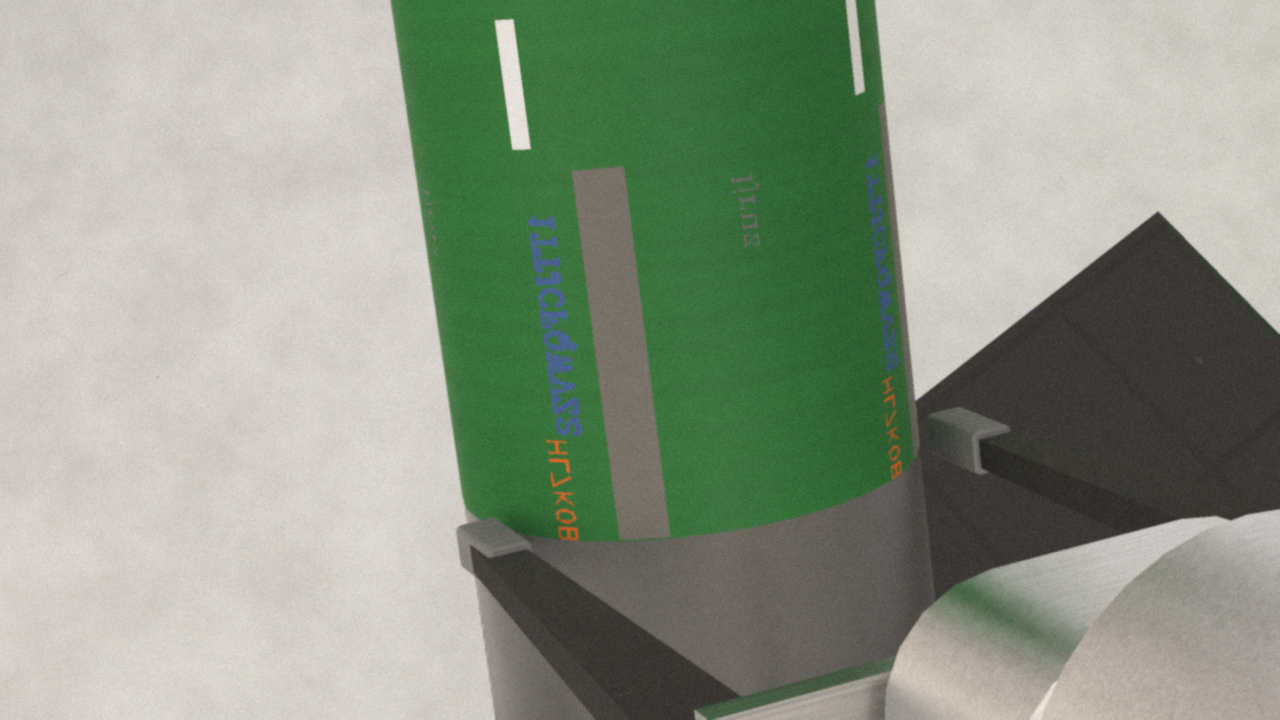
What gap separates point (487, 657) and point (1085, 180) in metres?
1.04

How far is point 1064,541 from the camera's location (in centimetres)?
65.0

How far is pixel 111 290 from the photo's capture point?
1.47m

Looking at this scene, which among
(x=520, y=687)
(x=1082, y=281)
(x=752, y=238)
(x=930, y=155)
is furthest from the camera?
(x=930, y=155)

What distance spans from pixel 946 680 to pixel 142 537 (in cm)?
111.1

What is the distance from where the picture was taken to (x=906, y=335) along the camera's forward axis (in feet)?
1.60

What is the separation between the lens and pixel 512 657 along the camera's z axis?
487 millimetres

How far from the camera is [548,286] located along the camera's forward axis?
0.45m

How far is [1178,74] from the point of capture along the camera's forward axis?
1516mm

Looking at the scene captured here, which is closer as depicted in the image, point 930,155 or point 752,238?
point 752,238

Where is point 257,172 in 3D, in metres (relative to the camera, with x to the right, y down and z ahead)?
(-0.218, -0.107, 1.494)

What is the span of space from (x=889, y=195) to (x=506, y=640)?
10.9 cm

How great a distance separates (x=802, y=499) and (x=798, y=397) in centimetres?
1.9

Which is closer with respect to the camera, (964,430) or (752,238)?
(752,238)

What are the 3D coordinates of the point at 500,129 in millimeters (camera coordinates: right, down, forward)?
(-24, -40, 451)

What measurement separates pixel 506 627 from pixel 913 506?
0.08m

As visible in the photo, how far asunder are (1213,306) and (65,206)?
3.094ft

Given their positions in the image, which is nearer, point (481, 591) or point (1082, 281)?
point (481, 591)

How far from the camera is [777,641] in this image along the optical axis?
467mm

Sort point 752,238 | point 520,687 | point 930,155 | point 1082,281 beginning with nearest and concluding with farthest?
point 752,238, point 520,687, point 1082,281, point 930,155

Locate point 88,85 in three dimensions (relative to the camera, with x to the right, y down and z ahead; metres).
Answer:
(-0.319, -0.159, 1.515)

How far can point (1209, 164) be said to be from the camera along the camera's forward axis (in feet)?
4.90

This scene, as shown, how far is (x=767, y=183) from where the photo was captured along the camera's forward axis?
45.0 centimetres
